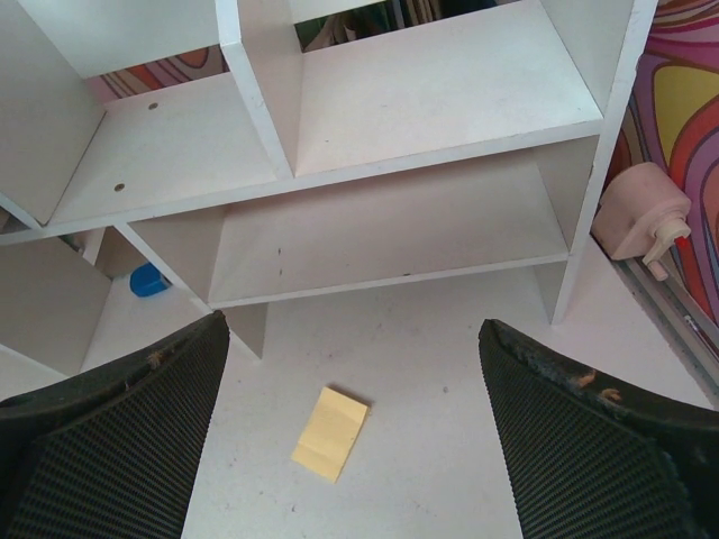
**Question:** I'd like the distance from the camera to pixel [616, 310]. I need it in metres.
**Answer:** It's about 0.435 metres away.

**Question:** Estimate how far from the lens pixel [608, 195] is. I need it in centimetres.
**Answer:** Somewhere near 46.0 centimetres.

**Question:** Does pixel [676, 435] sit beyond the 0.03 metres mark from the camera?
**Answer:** Yes

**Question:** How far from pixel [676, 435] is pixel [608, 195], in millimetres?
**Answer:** That's roughly 468 millimetres.

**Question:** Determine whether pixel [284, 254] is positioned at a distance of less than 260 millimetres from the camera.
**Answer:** No

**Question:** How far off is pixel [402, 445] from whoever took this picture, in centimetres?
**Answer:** I'd say 41.2 centimetres.

